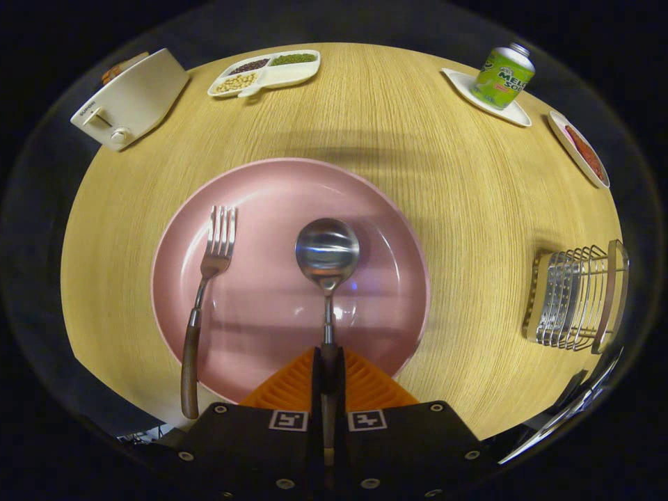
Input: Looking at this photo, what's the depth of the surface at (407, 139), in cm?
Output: It's 19.7 cm away.
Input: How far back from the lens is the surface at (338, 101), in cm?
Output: Around 21.2 cm.
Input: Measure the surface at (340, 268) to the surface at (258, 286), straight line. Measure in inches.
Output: It comes to 2.7 in.
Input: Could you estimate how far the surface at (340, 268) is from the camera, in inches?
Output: Somewhere near 5.8 in.
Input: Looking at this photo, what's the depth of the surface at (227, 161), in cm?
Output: The surface at (227, 161) sits about 19.8 cm away.
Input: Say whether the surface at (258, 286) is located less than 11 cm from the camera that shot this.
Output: no
